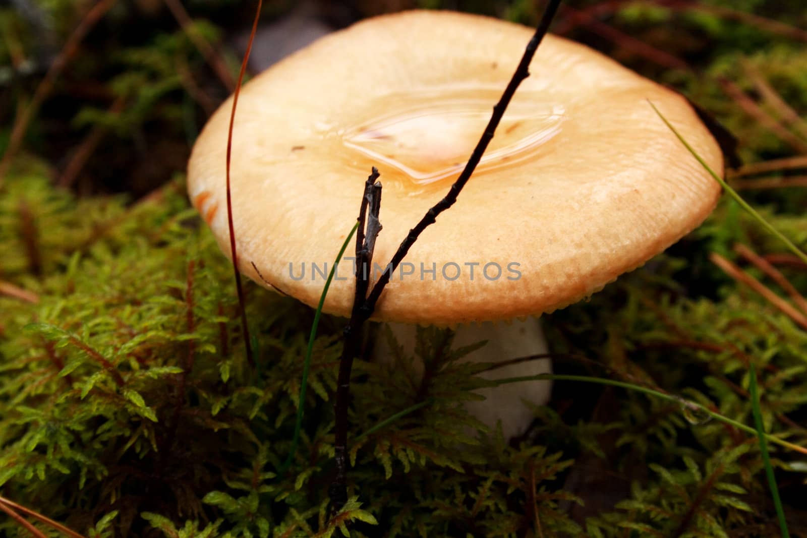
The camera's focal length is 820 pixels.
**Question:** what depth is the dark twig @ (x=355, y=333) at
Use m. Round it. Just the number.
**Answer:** 0.11

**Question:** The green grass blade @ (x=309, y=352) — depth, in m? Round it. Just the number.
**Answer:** 0.12

